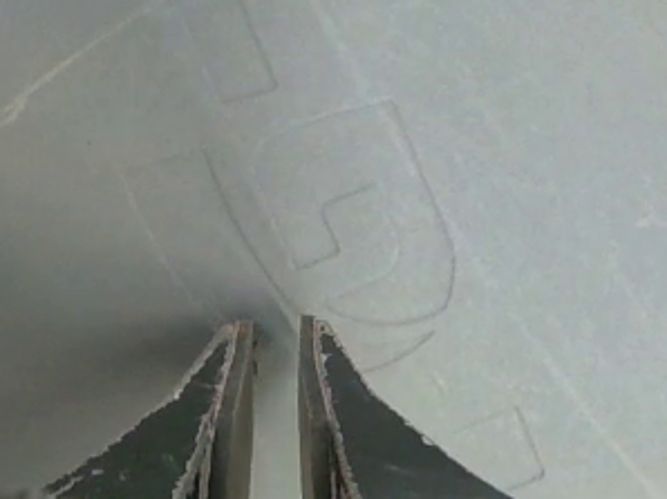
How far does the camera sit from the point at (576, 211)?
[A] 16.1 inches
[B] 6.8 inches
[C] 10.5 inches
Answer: [B] 6.8 inches
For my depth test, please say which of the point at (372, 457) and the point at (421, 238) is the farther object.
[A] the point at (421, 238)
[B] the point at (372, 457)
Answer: [A] the point at (421, 238)
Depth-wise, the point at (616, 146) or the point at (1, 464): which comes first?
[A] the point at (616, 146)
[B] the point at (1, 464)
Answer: [B] the point at (1, 464)
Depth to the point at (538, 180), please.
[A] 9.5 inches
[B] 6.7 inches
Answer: [B] 6.7 inches
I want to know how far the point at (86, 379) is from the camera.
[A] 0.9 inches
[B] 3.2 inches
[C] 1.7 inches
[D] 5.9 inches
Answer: [D] 5.9 inches
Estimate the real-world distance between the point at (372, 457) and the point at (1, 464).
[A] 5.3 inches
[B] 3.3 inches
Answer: [B] 3.3 inches
